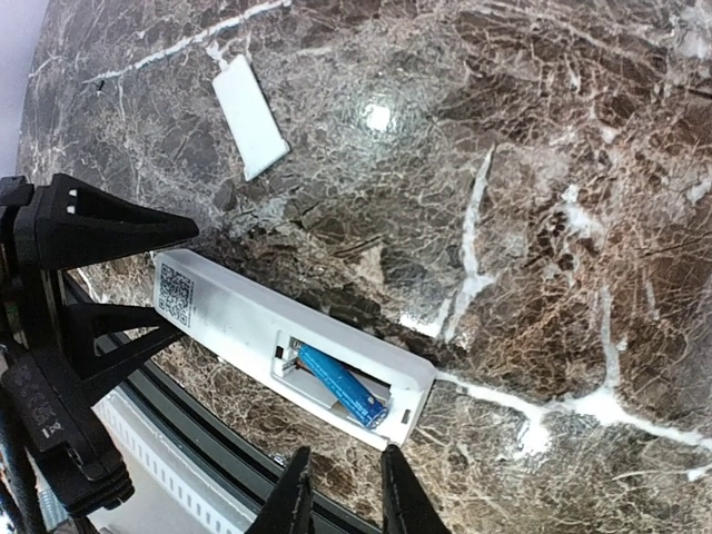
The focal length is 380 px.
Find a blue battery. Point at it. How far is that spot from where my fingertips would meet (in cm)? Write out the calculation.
Where the fingertips would meet: at (346, 461), depth ≈ 9.4 cm
Blue battery: at (357, 399), depth ≈ 13.0 cm
Ahead = object depth - fingertip depth = 13.0 - 9.4 = 3.6 cm
Right of the fingertips ≈ 0.4 cm
Down from the fingertips ≈ -0.5 cm
Straight-line distance = √(ahead² + right² + down²) = √(3.6² + 0.4² + (-0.5)²) = 3.7 cm
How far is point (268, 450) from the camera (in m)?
0.192
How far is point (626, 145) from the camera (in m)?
0.096
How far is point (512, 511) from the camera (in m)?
0.129
